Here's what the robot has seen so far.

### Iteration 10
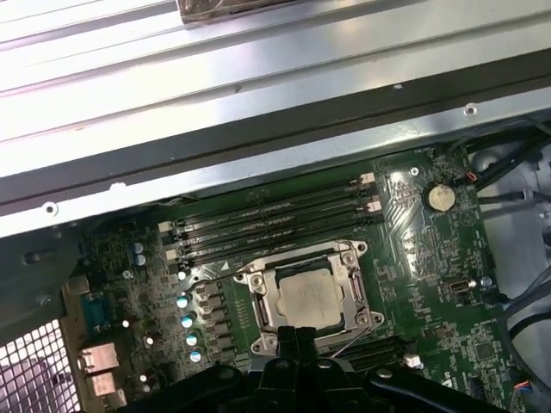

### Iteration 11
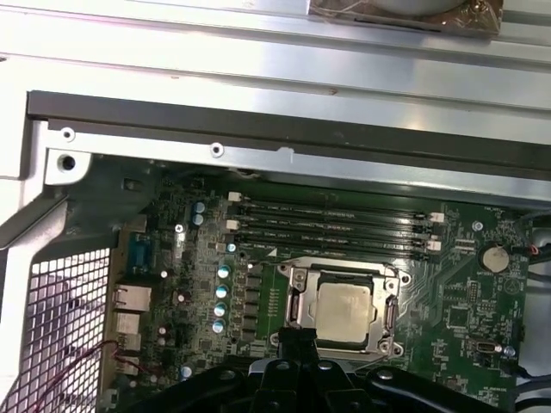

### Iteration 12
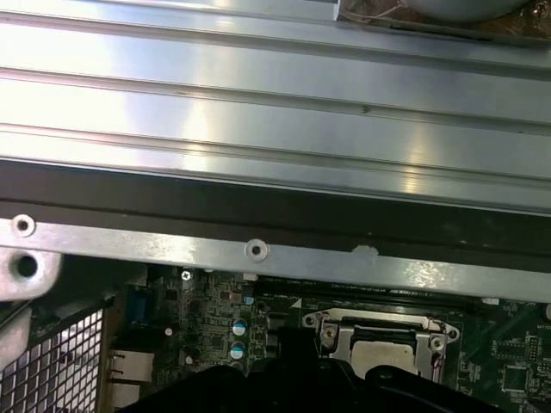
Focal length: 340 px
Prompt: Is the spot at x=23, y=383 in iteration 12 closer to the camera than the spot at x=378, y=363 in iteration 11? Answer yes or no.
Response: yes

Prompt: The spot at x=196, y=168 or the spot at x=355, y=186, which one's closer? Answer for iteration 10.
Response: the spot at x=196, y=168

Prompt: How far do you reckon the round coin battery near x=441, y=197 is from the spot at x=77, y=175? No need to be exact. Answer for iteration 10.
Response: roughly 24 cm

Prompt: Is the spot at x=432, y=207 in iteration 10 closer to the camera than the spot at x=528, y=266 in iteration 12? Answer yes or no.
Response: no

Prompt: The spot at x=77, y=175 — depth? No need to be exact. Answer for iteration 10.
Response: roughly 11 cm

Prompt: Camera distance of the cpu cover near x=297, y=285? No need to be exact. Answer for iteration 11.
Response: roughly 26 cm

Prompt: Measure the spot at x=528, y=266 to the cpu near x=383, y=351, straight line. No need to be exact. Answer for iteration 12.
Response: roughly 16 cm

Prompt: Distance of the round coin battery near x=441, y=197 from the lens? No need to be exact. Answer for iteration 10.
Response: roughly 25 cm

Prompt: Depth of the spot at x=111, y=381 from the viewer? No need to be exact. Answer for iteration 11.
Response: roughly 24 cm

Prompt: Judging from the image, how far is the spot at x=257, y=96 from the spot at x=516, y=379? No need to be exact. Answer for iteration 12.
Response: roughly 26 cm

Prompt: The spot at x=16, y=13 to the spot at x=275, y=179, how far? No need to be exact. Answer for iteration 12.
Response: roughly 22 cm

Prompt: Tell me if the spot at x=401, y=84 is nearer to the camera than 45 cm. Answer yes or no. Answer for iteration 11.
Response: yes

